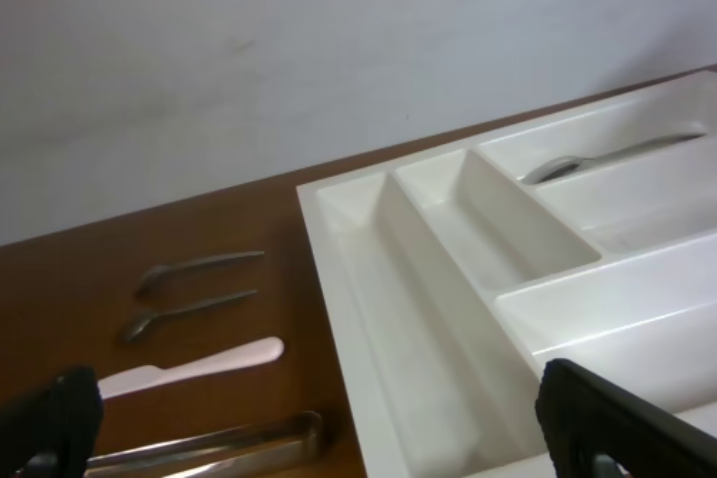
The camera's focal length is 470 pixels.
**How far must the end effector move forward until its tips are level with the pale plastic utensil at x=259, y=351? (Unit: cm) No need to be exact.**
19 cm

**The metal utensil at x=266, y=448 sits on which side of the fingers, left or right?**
Left

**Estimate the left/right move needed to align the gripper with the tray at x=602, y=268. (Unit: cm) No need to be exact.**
Right by 17 cm

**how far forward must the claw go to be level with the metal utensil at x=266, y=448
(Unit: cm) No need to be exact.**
11 cm

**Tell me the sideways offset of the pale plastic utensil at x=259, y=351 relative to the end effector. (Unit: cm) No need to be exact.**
Left by 5 cm

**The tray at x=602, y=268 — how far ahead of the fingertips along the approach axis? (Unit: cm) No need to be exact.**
16 cm

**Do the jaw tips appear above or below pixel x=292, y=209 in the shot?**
Below

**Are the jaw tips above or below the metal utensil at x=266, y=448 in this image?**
Above

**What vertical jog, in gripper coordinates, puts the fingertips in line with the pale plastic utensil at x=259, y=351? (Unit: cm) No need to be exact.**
Down by 16 cm

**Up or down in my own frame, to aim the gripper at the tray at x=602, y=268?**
Down

